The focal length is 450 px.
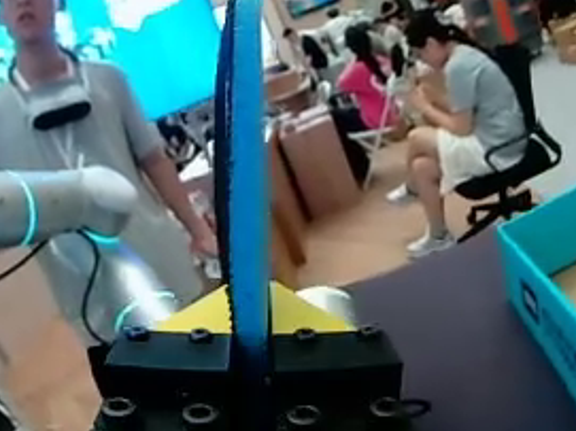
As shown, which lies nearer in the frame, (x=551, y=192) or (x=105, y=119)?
(x=105, y=119)

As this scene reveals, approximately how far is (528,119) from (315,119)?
1693 millimetres

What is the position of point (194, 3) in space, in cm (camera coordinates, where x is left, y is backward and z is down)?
(30.1, -130.6, -68.1)

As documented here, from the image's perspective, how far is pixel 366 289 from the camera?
883 millimetres

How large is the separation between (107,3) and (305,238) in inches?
84.11

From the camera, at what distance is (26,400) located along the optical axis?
2.198 metres

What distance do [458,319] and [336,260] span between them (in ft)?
6.377

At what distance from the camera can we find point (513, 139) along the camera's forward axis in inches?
67.33

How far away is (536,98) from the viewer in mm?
3510

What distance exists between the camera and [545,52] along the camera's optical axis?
182.85 inches

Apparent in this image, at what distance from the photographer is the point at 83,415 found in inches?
78.18

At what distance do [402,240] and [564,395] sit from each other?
6.826 feet

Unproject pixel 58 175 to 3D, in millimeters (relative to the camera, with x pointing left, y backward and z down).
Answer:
(317, -563, -45)

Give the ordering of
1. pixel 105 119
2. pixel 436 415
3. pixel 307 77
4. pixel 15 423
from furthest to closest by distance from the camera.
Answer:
pixel 307 77, pixel 15 423, pixel 105 119, pixel 436 415

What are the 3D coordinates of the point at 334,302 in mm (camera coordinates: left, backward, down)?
(-50, -473, 94)

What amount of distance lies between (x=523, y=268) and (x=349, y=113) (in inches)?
116.29

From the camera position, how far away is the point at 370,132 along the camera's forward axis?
3.286 meters

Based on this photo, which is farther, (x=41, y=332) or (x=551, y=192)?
(x=41, y=332)

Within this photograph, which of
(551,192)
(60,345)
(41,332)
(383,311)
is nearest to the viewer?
(383,311)

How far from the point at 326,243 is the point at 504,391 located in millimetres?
2379

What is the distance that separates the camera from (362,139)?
10.968ft

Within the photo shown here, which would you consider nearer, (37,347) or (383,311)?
(383,311)

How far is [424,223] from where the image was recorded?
258.2 centimetres
